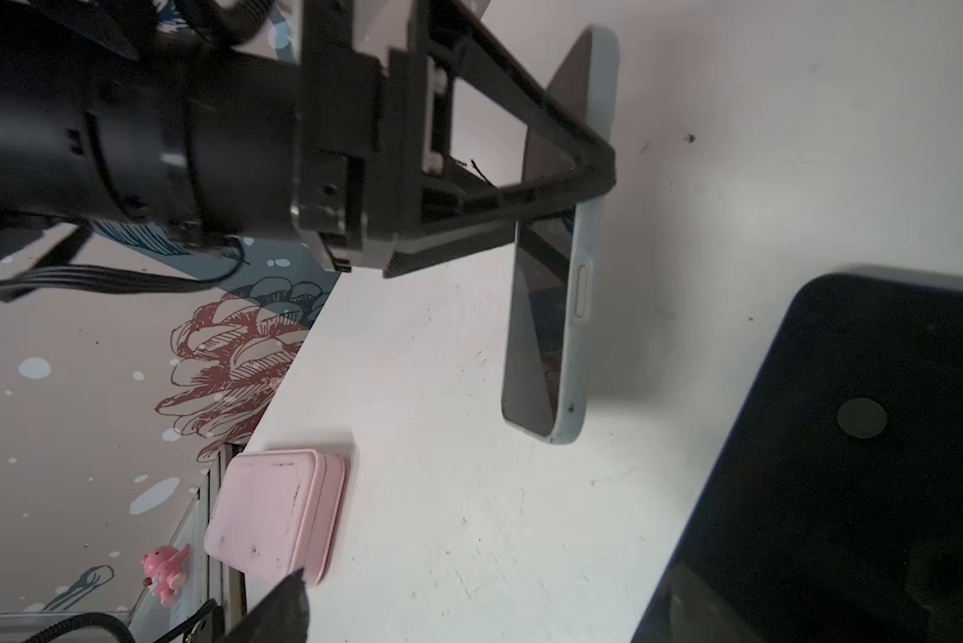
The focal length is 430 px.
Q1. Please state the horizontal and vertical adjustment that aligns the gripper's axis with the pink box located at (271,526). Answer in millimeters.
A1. 163 mm to the left, 162 mm down.

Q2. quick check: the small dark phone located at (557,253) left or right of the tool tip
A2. Right.

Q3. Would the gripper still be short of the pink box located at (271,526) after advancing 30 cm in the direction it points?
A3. Nope.

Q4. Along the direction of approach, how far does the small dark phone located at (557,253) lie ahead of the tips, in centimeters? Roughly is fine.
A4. 10 cm.

